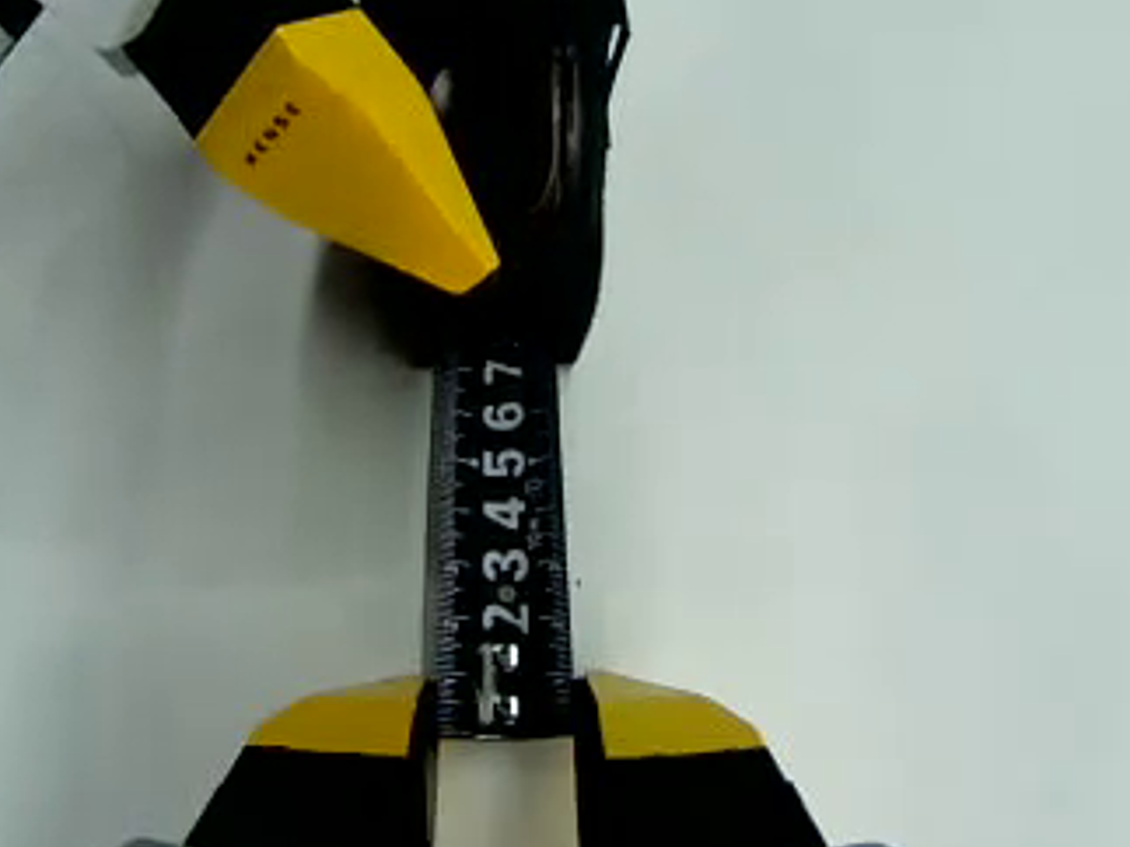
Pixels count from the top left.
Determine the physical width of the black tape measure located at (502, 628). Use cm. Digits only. 2.4
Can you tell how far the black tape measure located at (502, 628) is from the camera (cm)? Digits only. 11.8
